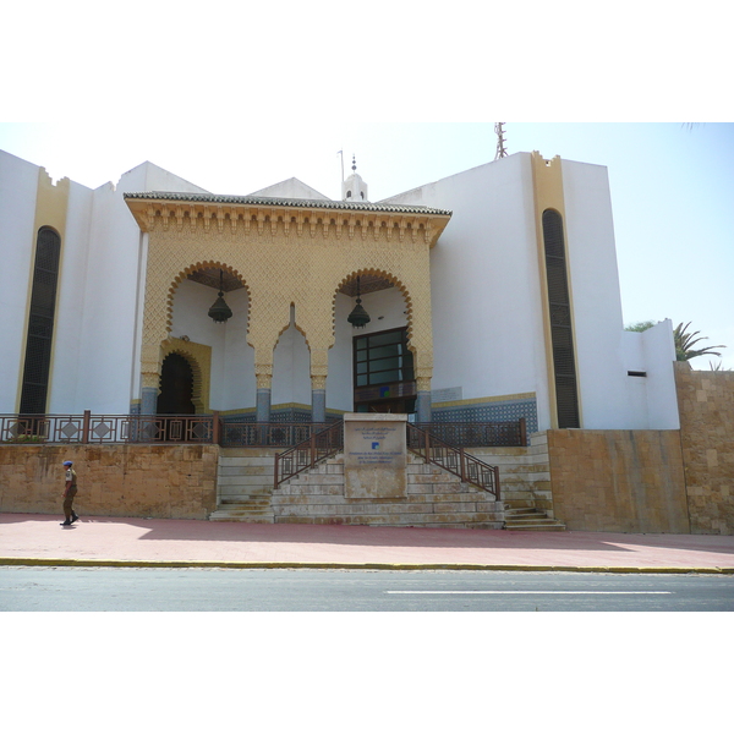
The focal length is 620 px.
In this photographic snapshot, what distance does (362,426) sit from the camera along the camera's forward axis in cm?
1277

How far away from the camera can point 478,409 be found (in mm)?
16062

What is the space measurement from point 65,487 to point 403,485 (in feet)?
21.1

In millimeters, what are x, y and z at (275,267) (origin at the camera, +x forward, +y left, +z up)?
(15562, 2279, 2493)

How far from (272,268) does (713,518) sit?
11.9 metres

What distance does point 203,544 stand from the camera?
9.29m

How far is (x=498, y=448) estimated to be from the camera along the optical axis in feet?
47.8

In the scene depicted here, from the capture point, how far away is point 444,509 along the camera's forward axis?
12523 millimetres

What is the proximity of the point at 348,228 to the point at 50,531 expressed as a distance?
9.76 meters

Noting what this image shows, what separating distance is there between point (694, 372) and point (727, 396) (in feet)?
3.08

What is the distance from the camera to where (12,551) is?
823 centimetres

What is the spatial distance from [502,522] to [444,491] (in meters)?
1.35

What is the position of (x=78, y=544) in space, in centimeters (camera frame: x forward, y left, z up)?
(894, 414, -256)

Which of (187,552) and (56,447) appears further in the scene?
(56,447)

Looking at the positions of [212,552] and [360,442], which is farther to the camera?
[360,442]

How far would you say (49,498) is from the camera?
12.3 meters

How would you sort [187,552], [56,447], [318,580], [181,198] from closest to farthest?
[318,580]
[187,552]
[56,447]
[181,198]

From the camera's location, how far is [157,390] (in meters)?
14.7

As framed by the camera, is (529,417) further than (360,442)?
Yes

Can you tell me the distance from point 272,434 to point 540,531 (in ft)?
20.6

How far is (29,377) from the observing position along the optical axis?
627 inches

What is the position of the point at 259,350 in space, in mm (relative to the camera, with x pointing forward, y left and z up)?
(15047, 2588, 399)

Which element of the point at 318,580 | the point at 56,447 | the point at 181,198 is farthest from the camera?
the point at 181,198
